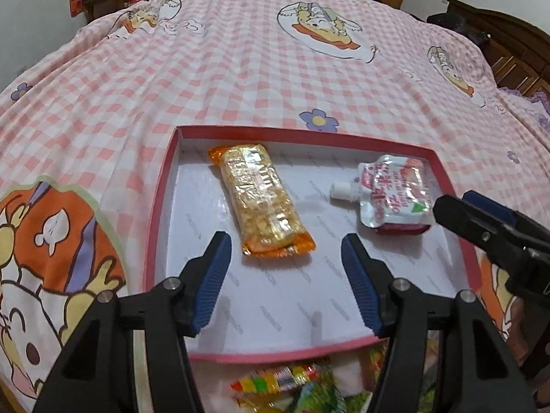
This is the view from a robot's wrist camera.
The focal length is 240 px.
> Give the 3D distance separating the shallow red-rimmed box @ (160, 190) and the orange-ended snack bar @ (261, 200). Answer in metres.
0.075
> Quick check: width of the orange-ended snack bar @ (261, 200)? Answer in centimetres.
4.3
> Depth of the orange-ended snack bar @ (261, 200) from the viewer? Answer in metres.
0.171
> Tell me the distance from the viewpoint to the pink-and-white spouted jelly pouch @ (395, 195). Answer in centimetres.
18.9
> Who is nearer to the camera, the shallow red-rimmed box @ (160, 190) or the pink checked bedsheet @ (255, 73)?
shallow red-rimmed box
